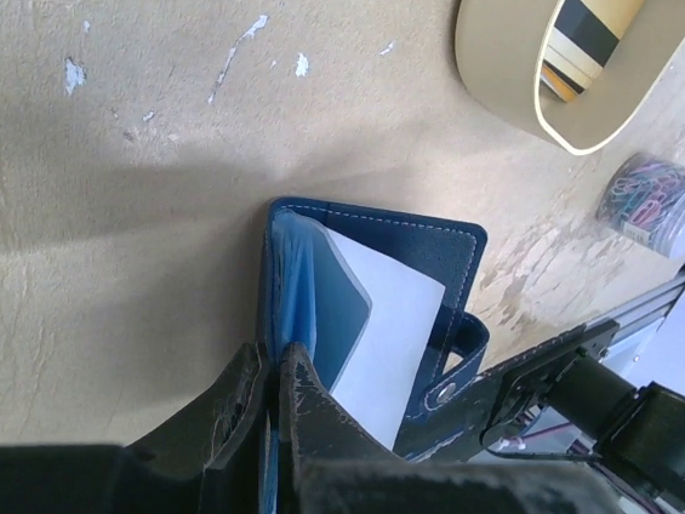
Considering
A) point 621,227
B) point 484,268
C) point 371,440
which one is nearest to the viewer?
point 371,440

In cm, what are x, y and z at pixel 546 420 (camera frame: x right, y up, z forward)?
(20.4, -16.4, 53.6)

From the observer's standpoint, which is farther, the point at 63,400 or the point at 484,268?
the point at 484,268

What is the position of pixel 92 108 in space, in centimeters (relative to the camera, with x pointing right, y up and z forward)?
(-6.7, 4.0, 13.4)

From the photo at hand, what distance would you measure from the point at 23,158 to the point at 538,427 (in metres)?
0.529

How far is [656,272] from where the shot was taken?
61.1 centimetres

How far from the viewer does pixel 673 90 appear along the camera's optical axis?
1.200 ft

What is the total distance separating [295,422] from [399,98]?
0.153 m

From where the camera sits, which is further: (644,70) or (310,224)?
(644,70)

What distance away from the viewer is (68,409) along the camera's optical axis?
18.2cm

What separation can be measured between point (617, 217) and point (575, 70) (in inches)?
7.20

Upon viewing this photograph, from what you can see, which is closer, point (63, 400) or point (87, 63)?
point (87, 63)

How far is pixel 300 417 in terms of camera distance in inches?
3.48

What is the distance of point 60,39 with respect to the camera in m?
0.122

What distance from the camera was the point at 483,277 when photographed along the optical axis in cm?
33.6

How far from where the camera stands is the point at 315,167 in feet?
0.648

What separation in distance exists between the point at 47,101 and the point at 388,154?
13.1cm

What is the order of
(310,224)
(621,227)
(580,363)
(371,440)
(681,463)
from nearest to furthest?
(371,440), (310,224), (621,227), (681,463), (580,363)

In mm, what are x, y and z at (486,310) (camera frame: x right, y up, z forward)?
(100, -38, 371)

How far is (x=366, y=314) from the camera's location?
15.0 cm

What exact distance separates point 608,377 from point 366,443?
49.0 centimetres

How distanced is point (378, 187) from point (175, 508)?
0.192 m

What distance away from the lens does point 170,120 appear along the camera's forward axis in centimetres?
15.0
